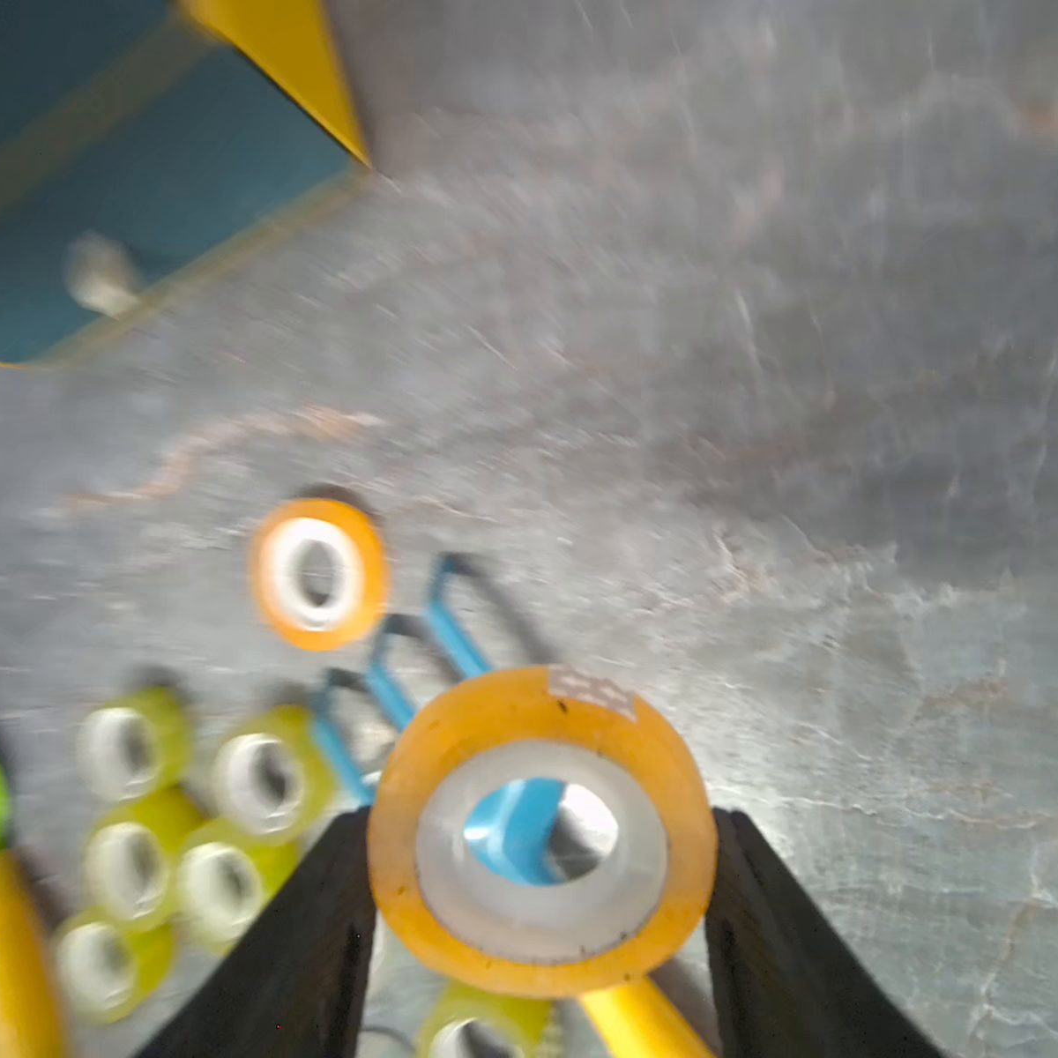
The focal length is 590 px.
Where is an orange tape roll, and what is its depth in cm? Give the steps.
Pixel: (548, 942)
Edges: (368, 832), (715, 832)
Size in pixels = 715 − 368 = 347 px
True size ≈ 4.9 cm
Distance = focal length × true size / size in pixels = 590 × 4.9 / 347 = 8.3 cm
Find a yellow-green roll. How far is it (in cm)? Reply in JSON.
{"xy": [113, 964], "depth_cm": 26.7}
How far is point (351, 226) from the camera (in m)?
0.223
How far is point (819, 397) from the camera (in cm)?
17.8
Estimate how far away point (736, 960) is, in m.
0.082
